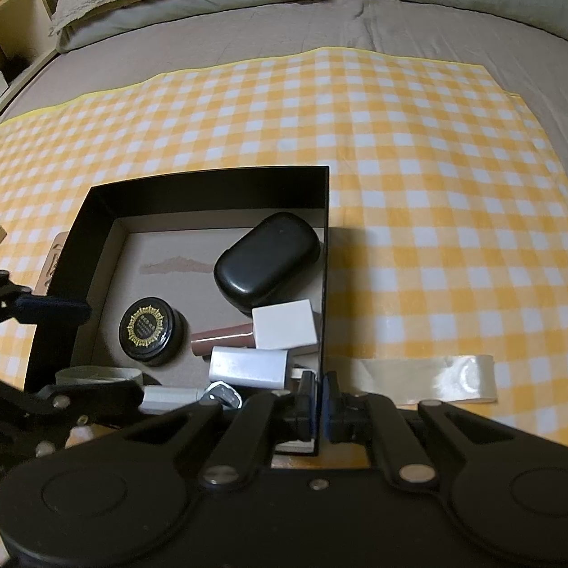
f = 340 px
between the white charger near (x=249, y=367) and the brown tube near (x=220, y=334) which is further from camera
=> That would be the brown tube.
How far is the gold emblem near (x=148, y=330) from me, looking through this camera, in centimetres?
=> Looks like 21.5cm.
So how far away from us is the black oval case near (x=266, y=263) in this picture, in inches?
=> About 8.8in.
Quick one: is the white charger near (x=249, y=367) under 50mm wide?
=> yes
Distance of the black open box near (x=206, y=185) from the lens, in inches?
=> Around 9.0in.
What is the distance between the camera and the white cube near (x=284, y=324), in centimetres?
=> The camera is 21.2cm from the white cube near (x=284, y=324).
